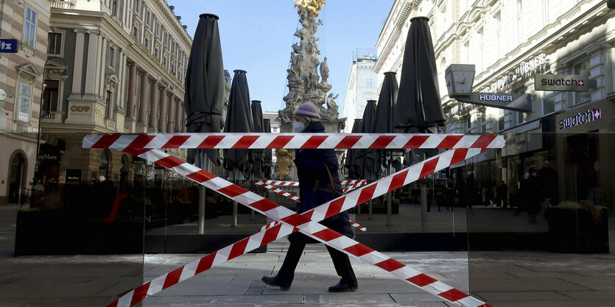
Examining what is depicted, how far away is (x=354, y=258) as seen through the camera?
635cm

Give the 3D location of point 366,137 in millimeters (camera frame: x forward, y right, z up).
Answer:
(3137, 411, 113)

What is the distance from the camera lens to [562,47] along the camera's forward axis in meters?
18.7

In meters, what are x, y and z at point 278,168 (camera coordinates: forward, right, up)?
(29.70, -1.90, -1.02)

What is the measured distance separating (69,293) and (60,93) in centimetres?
3364

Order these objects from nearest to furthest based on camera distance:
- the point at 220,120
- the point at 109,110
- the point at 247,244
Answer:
the point at 247,244 < the point at 220,120 < the point at 109,110

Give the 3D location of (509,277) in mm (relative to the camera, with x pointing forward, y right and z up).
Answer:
(3814, 1711, -1055)

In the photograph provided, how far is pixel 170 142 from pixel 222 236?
447 cm

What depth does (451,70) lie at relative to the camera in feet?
50.6

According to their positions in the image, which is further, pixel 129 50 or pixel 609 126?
pixel 129 50

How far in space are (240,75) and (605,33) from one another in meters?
12.5

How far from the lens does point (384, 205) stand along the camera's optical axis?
9859 mm

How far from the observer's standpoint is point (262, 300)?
3.92m

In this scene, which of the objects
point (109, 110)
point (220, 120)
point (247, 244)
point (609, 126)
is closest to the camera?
point (247, 244)

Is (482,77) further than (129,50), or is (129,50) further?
(129,50)

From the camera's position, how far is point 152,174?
4996 millimetres

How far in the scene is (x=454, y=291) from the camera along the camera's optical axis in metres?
3.06

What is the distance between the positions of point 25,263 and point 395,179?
8.95 feet

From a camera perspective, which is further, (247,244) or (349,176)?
(349,176)

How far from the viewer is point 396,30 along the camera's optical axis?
168ft

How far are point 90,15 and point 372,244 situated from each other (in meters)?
32.4

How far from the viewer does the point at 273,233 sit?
10.1ft

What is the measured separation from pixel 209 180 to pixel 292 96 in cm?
3231
